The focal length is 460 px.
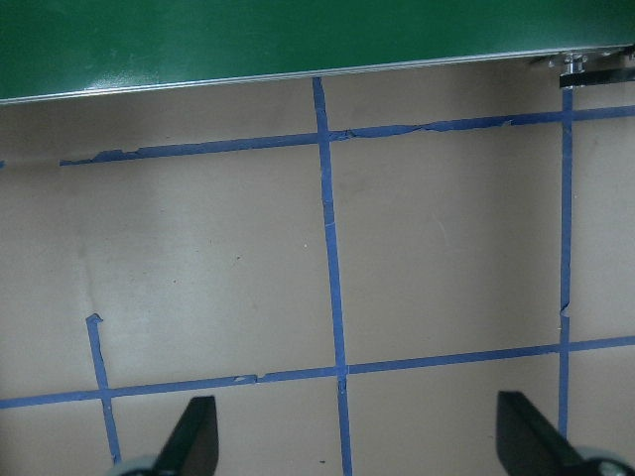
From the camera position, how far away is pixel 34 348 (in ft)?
1.525

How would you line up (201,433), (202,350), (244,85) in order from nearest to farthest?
(201,433)
(244,85)
(202,350)

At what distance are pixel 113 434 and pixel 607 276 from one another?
21.54 inches

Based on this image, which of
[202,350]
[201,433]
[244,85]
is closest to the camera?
[201,433]

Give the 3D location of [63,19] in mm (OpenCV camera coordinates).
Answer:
(-195, -166, 346)

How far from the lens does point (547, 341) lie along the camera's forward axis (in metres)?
0.489

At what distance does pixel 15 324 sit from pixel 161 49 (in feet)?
1.037

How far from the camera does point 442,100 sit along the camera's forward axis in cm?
44.0

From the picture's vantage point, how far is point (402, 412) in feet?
1.627

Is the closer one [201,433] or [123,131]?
[201,433]

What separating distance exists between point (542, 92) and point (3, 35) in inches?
18.34

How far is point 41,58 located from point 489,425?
55.0 centimetres

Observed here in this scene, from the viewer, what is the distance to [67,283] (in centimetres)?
45.5

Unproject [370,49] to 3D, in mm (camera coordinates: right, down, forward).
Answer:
(38, -148, 360)

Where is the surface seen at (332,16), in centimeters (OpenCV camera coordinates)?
(0.9, -17.2, 35.6)

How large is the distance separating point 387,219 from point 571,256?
0.647 feet

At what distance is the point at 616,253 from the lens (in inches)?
18.72

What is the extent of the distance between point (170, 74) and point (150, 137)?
0.095 meters

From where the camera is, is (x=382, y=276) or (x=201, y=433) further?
(x=382, y=276)

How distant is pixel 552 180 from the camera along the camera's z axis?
0.459 m

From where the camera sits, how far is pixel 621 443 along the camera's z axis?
1.690 feet

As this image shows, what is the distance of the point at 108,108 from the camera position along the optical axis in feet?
1.403

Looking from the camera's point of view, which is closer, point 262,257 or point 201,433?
point 201,433
